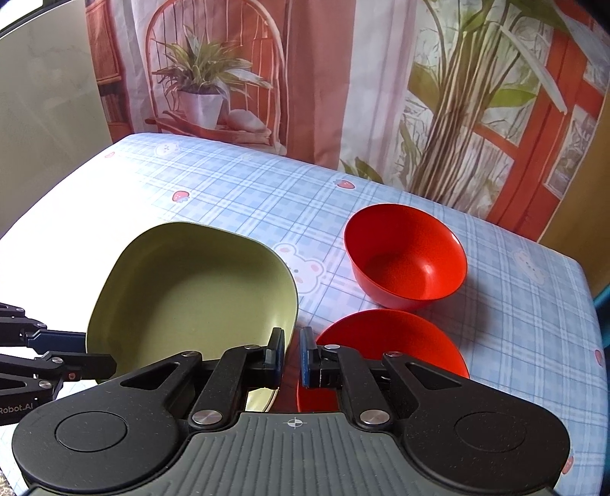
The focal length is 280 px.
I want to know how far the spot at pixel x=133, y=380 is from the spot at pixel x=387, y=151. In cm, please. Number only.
48.8
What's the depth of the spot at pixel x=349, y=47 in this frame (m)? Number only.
0.340
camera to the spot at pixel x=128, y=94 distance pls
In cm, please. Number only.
63.6
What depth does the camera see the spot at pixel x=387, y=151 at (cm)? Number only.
44.4
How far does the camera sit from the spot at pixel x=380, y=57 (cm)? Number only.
33.1
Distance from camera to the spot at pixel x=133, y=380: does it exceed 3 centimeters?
yes
